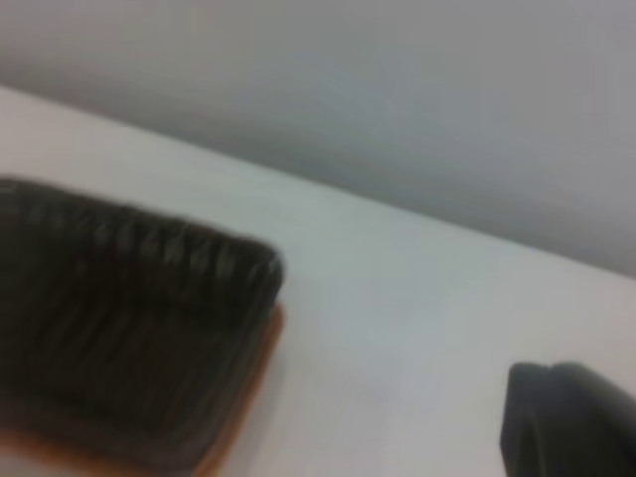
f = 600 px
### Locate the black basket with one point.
(120,317)

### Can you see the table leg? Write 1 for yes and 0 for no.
0

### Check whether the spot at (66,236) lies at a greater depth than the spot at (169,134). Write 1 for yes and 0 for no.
0

